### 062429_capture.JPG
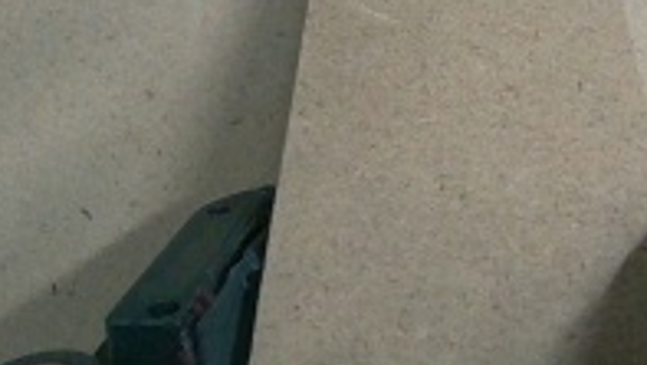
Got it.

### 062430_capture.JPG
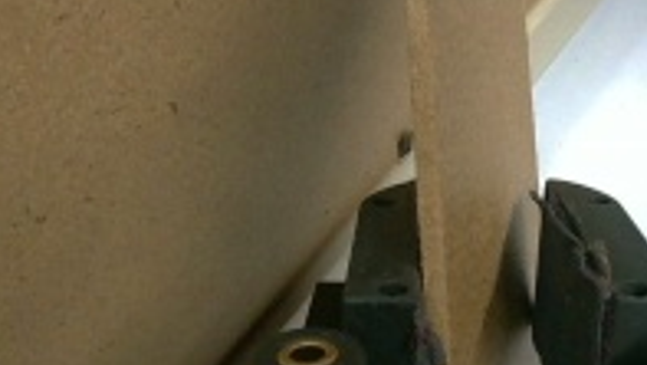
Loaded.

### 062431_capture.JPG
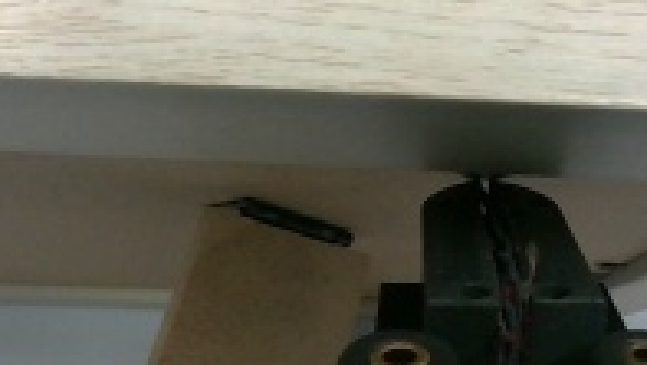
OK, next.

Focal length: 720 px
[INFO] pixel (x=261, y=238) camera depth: 16.3 centimeters.
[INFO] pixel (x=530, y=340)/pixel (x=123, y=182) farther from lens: Pixel (x=123, y=182).
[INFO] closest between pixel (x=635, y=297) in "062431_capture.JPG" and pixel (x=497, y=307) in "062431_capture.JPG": Pixel (x=497, y=307) in "062431_capture.JPG".
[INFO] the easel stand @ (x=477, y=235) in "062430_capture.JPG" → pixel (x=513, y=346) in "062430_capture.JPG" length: 2.0 centimeters.
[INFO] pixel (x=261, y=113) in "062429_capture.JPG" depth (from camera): 12.0 centimeters.
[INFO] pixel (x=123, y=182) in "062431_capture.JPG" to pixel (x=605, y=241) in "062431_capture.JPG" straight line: 12.1 centimeters.
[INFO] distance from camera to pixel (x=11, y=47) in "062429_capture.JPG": 12.7 centimeters.
